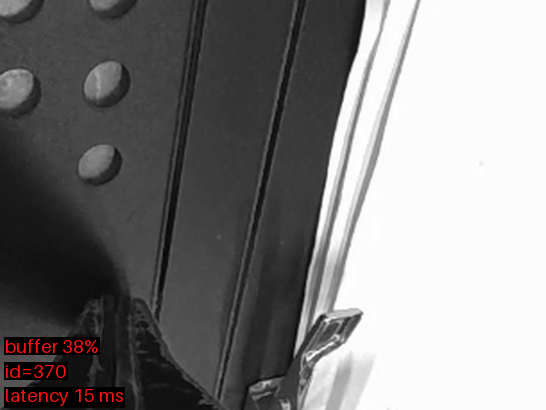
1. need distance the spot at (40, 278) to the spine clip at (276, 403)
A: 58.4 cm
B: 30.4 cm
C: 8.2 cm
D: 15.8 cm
C
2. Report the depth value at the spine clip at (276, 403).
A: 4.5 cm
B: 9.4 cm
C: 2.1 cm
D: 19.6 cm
D
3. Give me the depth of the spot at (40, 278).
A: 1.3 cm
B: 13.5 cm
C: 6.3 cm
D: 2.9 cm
B
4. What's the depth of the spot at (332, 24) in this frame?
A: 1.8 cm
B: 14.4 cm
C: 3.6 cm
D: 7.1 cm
B
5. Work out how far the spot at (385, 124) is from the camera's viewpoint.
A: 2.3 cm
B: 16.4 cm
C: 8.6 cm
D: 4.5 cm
B
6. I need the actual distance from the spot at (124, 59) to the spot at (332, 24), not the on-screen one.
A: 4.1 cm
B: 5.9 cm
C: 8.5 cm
A
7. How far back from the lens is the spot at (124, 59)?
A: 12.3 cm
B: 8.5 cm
A
